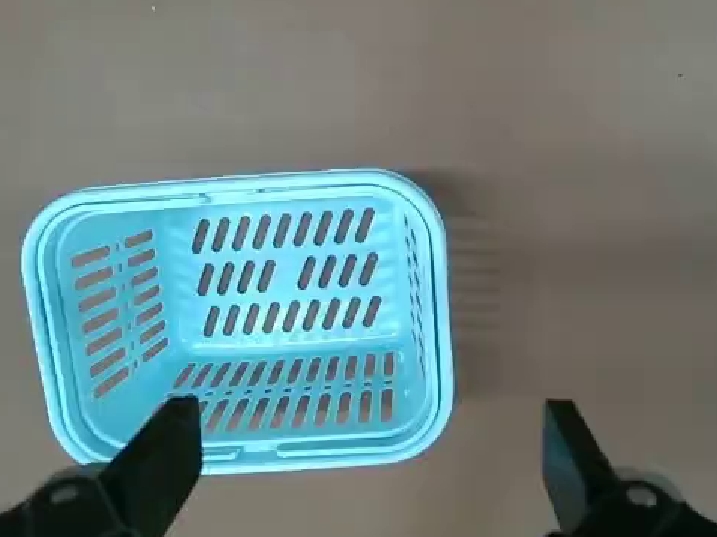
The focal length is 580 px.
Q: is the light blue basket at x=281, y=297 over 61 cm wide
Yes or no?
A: No
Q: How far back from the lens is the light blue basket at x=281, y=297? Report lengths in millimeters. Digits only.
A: 628
